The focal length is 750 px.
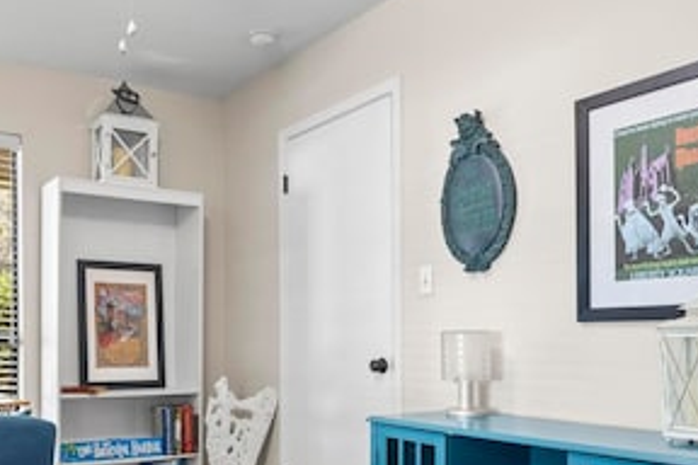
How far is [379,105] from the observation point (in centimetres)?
361

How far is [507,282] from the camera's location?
9.64ft

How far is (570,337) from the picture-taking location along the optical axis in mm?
2674

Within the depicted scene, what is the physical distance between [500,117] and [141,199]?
197cm

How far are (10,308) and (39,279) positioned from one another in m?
0.22

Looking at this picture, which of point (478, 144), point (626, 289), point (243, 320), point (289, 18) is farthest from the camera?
point (243, 320)

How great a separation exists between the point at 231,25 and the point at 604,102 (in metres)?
1.83

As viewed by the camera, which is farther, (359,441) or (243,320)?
(243,320)

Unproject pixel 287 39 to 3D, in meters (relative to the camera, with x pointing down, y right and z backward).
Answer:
(-0.96, -0.33, -3.96)

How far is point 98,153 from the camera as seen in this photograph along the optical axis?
404cm

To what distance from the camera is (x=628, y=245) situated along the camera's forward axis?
2.55 metres

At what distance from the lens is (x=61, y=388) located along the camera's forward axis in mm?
3680

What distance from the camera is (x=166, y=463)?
397 cm

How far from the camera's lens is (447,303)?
10.4ft

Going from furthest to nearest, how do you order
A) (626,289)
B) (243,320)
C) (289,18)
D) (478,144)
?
(243,320) > (289,18) > (478,144) > (626,289)

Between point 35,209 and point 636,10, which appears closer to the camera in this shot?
point 636,10

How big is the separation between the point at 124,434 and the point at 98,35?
215 centimetres

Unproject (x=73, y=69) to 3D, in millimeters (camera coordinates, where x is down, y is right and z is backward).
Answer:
(-903, -1533, -4137)

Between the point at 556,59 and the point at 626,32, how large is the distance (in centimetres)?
26

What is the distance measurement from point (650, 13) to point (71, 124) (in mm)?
2900

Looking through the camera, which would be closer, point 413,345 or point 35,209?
point 413,345

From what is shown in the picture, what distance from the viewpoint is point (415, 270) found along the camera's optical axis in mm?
3340

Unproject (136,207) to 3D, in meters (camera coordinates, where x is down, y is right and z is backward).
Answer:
(-0.15, -1.23, -4.26)
